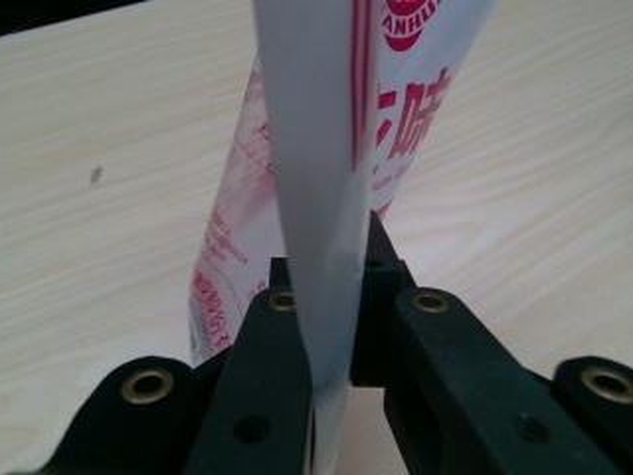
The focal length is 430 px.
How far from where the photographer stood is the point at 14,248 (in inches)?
9.27

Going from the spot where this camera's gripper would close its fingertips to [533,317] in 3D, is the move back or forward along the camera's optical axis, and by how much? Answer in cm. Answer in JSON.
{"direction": "forward", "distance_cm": 10.0}

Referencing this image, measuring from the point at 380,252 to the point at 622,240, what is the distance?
214 mm

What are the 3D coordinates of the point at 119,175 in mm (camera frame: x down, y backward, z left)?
(-40, -269, 125)

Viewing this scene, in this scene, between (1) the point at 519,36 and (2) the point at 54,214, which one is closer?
(2) the point at 54,214

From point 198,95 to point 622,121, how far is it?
0.298 m

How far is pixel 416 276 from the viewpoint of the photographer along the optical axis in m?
0.225

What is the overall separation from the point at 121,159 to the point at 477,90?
25.6 cm

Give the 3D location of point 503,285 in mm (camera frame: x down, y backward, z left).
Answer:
(25, -222, -95)

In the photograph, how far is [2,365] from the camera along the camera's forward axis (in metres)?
0.196

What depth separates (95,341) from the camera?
8.00 inches

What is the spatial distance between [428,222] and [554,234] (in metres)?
0.069

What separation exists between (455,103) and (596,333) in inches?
7.01

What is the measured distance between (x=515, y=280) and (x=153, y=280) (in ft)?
0.618

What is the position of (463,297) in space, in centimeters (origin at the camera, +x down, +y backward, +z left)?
(3.0, -21.8, -7.4)

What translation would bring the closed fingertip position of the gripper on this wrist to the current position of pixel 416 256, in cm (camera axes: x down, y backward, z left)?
(0.8, -12.0, -4.7)

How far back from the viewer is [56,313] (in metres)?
0.212

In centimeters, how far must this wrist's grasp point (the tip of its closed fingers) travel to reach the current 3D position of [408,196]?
15.6

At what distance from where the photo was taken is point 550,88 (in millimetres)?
320

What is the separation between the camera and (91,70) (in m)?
0.339

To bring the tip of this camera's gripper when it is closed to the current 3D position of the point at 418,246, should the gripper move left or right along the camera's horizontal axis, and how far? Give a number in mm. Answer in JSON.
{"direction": "right", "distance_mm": 49}

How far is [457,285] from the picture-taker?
222 mm

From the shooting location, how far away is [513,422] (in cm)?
5.1

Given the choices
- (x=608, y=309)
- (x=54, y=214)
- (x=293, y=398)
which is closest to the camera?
(x=293, y=398)

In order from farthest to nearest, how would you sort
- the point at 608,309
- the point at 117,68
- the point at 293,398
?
the point at 117,68 → the point at 608,309 → the point at 293,398

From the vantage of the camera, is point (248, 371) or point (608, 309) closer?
point (248, 371)

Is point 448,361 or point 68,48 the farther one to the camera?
point 68,48
